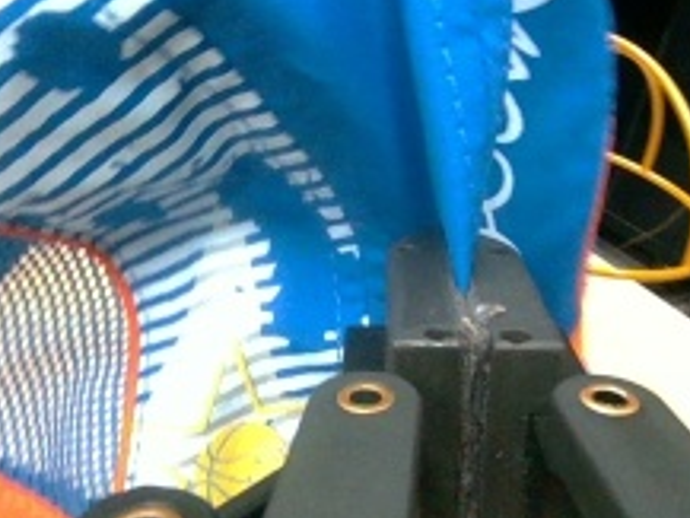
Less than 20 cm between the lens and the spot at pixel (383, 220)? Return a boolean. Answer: True
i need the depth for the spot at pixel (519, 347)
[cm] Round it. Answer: The depth is 8 cm.
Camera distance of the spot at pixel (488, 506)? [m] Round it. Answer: That's 0.08 m.
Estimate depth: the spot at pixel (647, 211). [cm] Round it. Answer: I'd say 169 cm.
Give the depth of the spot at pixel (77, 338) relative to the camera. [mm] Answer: Approximately 136 mm.
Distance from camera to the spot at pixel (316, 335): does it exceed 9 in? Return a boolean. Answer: False
